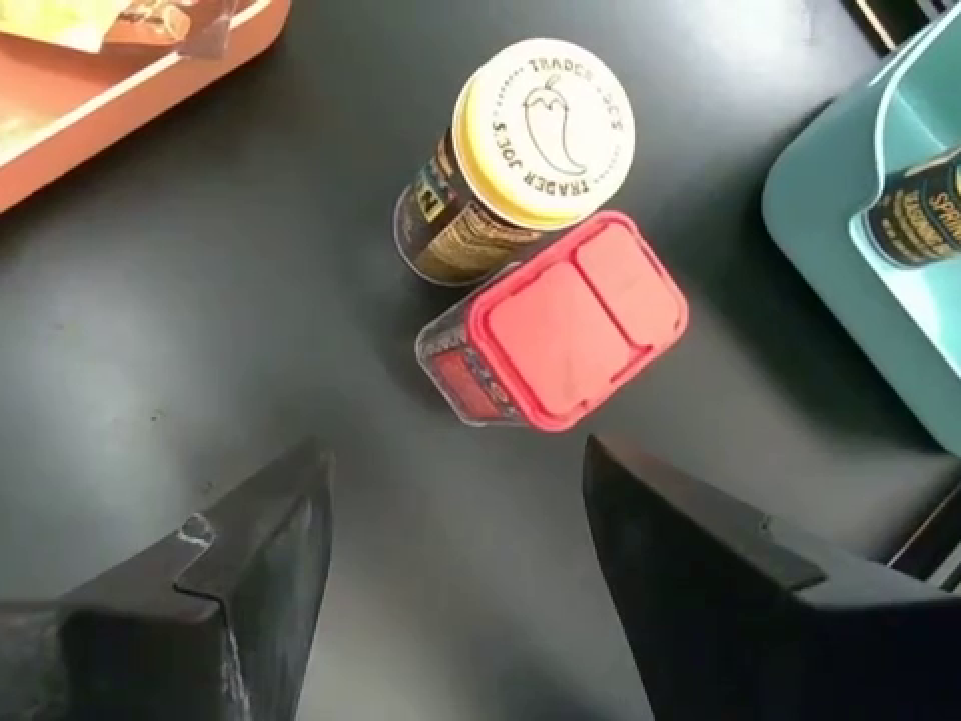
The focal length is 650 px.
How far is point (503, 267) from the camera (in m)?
0.27
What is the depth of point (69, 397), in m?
0.24
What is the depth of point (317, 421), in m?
0.26
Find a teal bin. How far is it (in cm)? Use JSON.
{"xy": [951, 321], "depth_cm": 32.3}
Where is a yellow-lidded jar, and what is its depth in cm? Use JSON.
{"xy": [529, 167], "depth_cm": 16.9}
